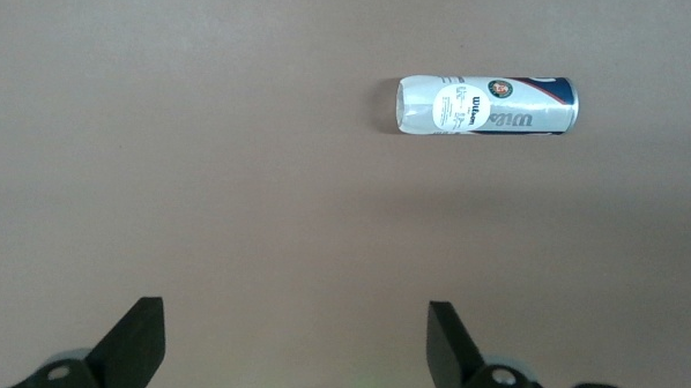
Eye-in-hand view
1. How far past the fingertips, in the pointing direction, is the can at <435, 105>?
About 389 millimeters along the axis.
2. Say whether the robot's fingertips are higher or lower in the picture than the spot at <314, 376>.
The robot's fingertips are higher in the picture.
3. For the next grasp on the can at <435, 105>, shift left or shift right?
The answer is right.
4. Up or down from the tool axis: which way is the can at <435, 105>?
It's up.
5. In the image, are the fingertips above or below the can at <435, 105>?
In the image, the fingertips are below the can at <435, 105>.
